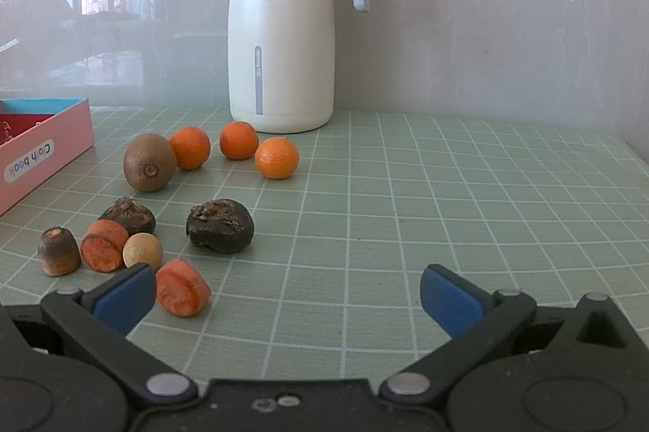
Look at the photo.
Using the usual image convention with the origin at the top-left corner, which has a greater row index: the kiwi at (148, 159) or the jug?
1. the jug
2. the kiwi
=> 2
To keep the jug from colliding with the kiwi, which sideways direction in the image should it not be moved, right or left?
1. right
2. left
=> 2
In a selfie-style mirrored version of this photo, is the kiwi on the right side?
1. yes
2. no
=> 1
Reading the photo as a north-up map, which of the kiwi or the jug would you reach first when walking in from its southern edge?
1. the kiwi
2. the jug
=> 1
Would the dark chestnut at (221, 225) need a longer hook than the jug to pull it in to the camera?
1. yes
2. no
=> 2
